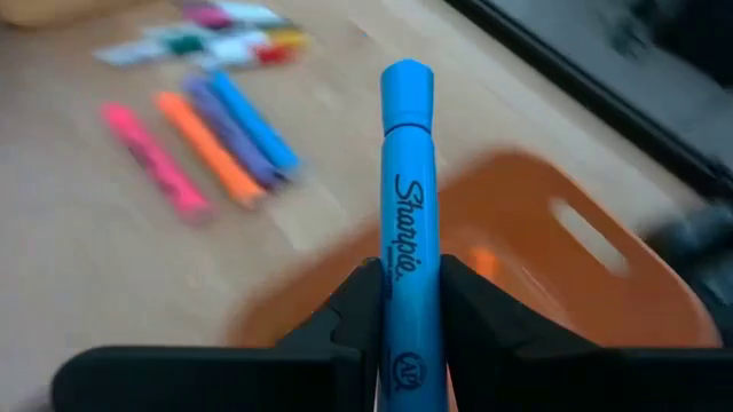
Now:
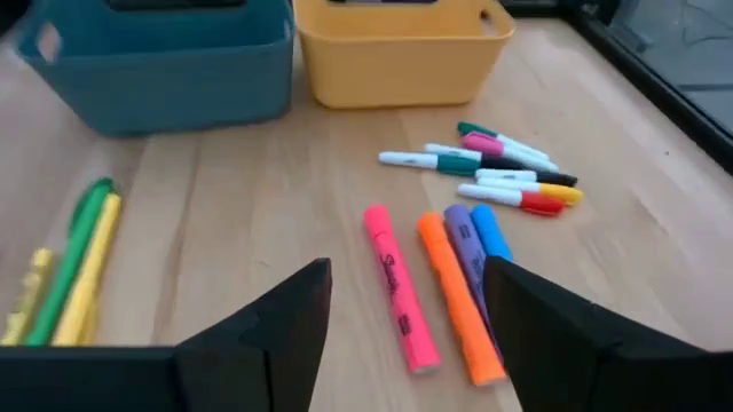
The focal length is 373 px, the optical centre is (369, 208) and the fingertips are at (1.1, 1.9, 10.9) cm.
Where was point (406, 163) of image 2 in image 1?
[135, 56]
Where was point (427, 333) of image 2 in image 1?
[192, 188]
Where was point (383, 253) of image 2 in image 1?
[127, 142]
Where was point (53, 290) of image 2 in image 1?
out of view
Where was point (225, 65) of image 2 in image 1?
out of view
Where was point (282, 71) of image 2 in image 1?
out of view
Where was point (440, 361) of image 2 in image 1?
[207, 203]
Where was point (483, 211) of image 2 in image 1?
[221, 75]
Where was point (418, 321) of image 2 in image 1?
[180, 181]
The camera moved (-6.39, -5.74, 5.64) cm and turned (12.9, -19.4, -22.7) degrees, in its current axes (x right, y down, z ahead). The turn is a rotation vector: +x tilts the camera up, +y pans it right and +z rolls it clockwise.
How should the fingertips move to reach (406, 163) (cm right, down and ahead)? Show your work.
Same point in image 1: (135, 56)
Lens distortion: small
Corrected for the turn = (135, 56) rotated by (-12.9, 19.4, 22.7) degrees = (338, 115)
Disparity in x = 338 - 406 = -68 px
Pixels from centre = 338 - 369 = -31 px
Depth = (focal length · move right - pixels from centre · move ahead) / disparity = (373 · (-6.39) - (-31) · 5.64) / (-68) = (-2383.47 - (-174.84)) / (-68) = -2208.63 / (-68) = 32.5 cm
Right of the camera = (x - centre x) · depth / focal length = (406 - 369) · 32.5 / 373 = 3.2 cm
Down from the camera = (y - centre y) · depth / focal length = (163 - 208) · 32.5 / 373 = -3.9 cm
From the fingertips = (right, down, depth) - fingertips = (3.2, -3.9, 32.5) - (1.1, 1.9, 10.9) = (2.1, -5.8, 21.6) cm
Would closing now pinch that exact spot? no
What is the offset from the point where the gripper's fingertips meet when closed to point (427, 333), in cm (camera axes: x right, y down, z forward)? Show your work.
Same point in image 1: (192, 188)
Lens distortion: small
Corrected for the turn = (192, 188) rotated by (-12.9, 19.4, 22.7) degrees = (331, 232)
Disparity in y = 232 - 333 = -101 px
Pixels from centre = 232 - 208 = 24 px
Depth = (focal length · move down - pixels from centre · move ahead) / disparity = (373 · (-5.74) - 24 · 5.64) / (-101) = (-2141.02 - 135.36) / (-101) = -2276.38 / (-101) = 22.5 cm
Right of the camera = (x - centre x) · depth / focal length = (427 - 369) · 22.5 / 373 = 3.5 cm
Down from the camera = (y - centre y) · depth / focal length = (333 - 208) · 22.5 / 373 = 7.5 cm
From the fingertips = (right, down, depth) - fingertips = (3.5, 7.5, 22.5) - (1.1, 1.9, 10.9) = (2.4, 5.6, 11.6) cm
Would closing now pinch that exact spot? no
